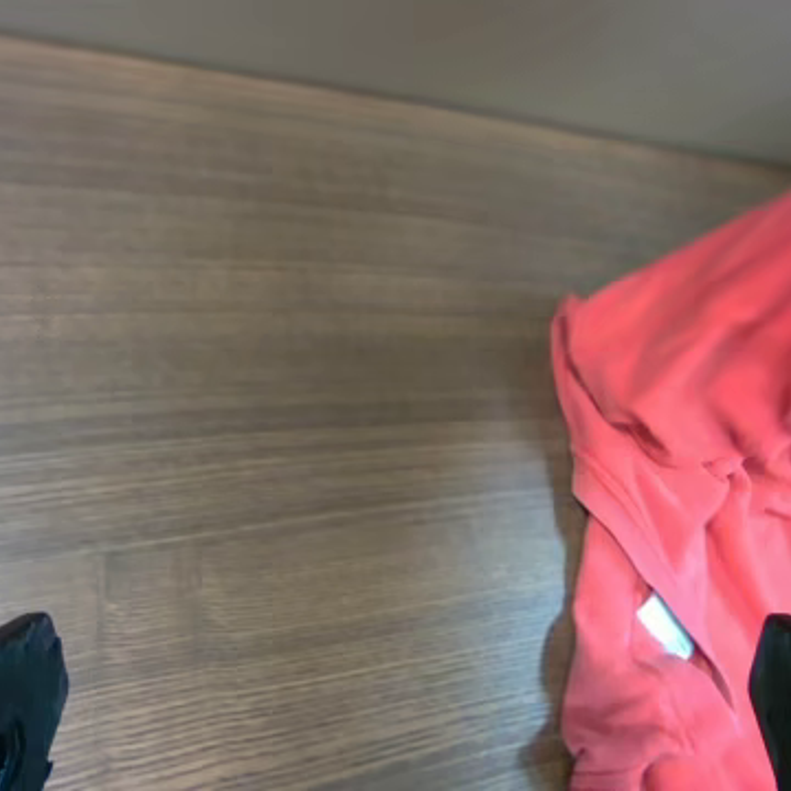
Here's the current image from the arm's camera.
[INFO] distance, fingertips to the red cloth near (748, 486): 383 mm
